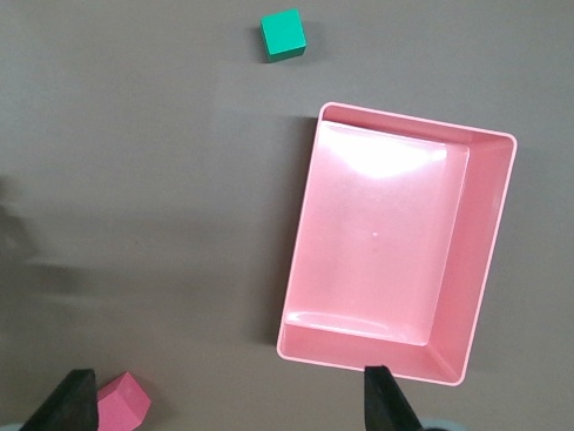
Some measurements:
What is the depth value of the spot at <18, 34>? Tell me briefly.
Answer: In this image, the depth of the spot at <18, 34> is roughly 0.593 m.
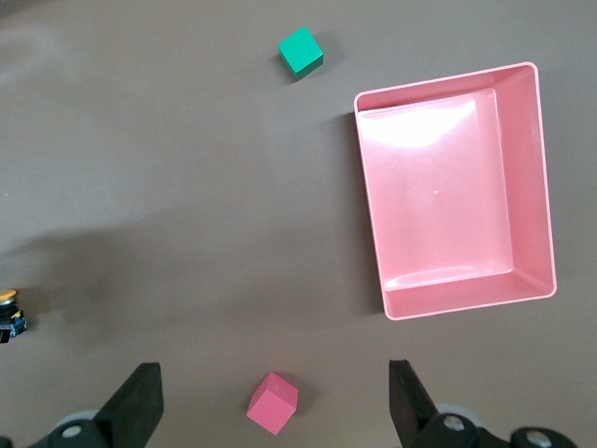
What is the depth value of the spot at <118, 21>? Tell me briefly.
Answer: In this image, the depth of the spot at <118, 21> is roughly 0.604 m.
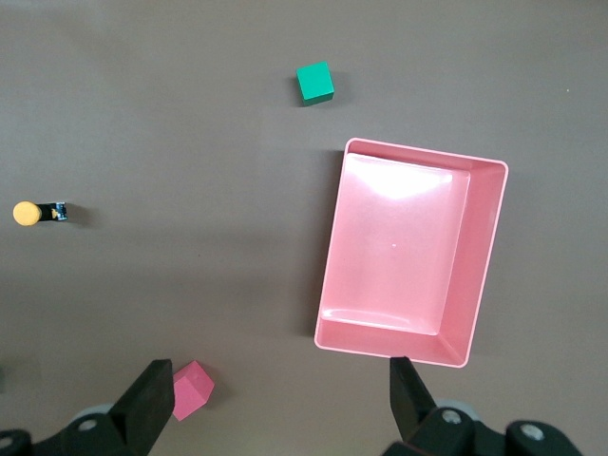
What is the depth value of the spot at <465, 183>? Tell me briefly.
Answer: In this image, the depth of the spot at <465, 183> is roughly 0.628 m.
